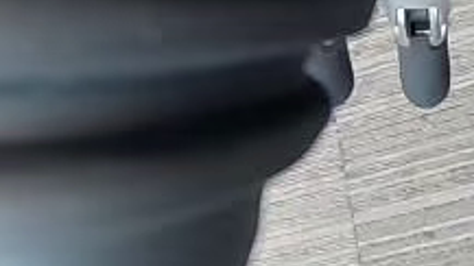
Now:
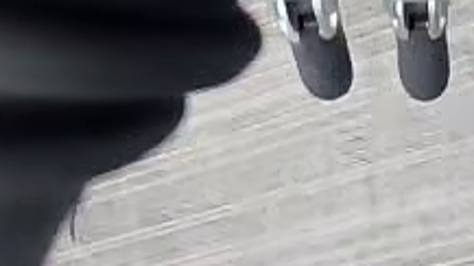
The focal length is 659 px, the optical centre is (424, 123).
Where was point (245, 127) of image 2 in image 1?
hidden
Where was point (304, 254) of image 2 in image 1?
out of view
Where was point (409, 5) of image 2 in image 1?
on the gripper
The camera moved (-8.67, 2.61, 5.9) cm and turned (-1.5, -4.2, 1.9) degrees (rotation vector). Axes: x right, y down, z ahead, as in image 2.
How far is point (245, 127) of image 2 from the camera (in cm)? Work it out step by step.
In image 1: hidden, so can't triangulate
Estimated depth ~ 70.0 cm
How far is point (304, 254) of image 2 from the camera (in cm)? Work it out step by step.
In image 1: out of view, so can't triangulate
Estimated depth ~ 67.1 cm
